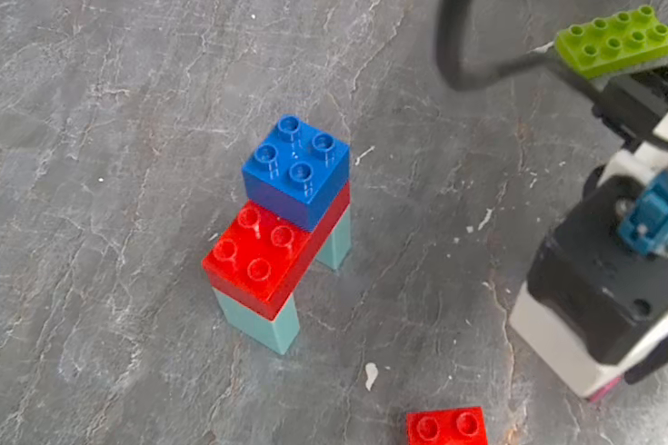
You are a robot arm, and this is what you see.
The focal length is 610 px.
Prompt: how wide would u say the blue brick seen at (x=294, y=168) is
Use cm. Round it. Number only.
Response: 4

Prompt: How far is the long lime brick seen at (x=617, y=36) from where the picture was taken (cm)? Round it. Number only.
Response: 37

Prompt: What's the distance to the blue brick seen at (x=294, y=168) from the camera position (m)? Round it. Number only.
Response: 0.23

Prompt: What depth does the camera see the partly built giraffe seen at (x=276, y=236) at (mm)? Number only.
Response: 242

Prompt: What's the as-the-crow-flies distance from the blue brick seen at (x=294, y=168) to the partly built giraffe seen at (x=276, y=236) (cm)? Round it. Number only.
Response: 3

